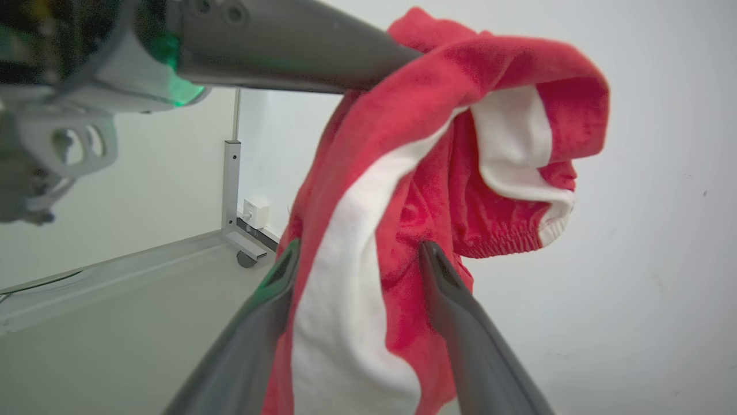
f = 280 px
**Question:** how far away is pixel (551,391) from the camera in this shot
a: 60.9 centimetres
b: 39.3 centimetres
c: 25.4 centimetres
d: 16.4 centimetres
**Answer:** a: 60.9 centimetres

**Question:** Estimate the camera's range to pixel (288,276).
a: 12.5 centimetres
b: 18.1 centimetres
c: 6.0 centimetres
d: 8.7 centimetres
**Answer:** d: 8.7 centimetres

**Question:** Please determine whether pixel (624,324) is closer to the camera than pixel (329,282).
a: Yes
b: No
**Answer:** b: No

**Question:** What's the z-distance of pixel (494,158) from the camera?
a: 11.8 centimetres
b: 23.9 centimetres
**Answer:** a: 11.8 centimetres

**Question:** does pixel (538,348) sit closer to the lens than pixel (231,118) does
a: Yes
b: No
**Answer:** a: Yes

